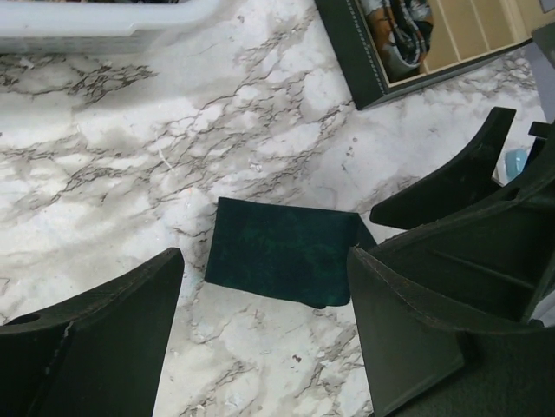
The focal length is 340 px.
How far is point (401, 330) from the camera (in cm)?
8.8
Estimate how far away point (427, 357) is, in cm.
7.2
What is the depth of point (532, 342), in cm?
4.5
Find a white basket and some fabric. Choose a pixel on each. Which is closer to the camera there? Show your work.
White basket: at (33, 26), depth ≈ 16.4 cm
Fabric: at (282, 252), depth ≈ 25.3 cm
Compare the depths: 16.4 < 25.3
Closer to the camera: white basket
